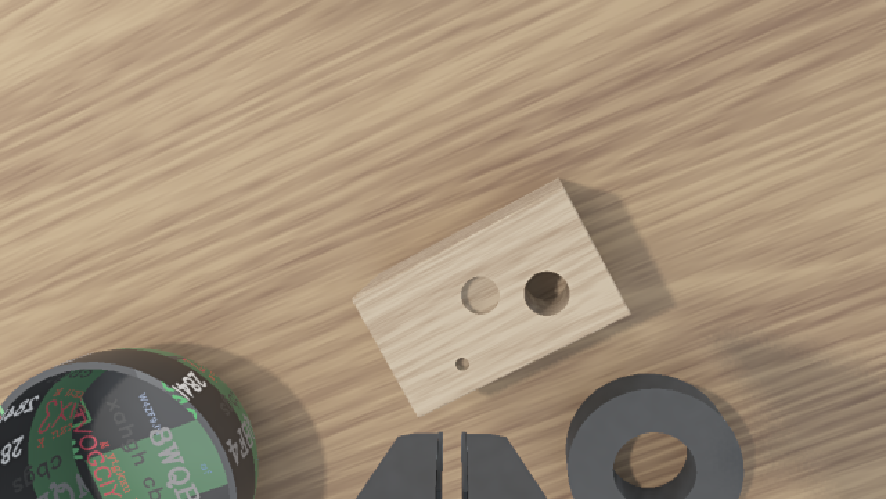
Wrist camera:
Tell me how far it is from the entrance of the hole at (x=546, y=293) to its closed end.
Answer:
2.5 cm
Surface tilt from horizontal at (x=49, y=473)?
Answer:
72 deg
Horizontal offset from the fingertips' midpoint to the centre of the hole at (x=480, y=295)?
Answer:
0.6 cm
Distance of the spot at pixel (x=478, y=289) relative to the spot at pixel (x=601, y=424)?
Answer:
7.9 cm
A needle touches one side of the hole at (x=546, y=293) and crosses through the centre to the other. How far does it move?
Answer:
1.6 cm
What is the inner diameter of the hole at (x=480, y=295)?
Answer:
1.3 cm
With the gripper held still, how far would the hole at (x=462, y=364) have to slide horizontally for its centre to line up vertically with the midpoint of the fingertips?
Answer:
3.1 cm
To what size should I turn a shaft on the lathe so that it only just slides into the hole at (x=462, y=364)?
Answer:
0.5 cm
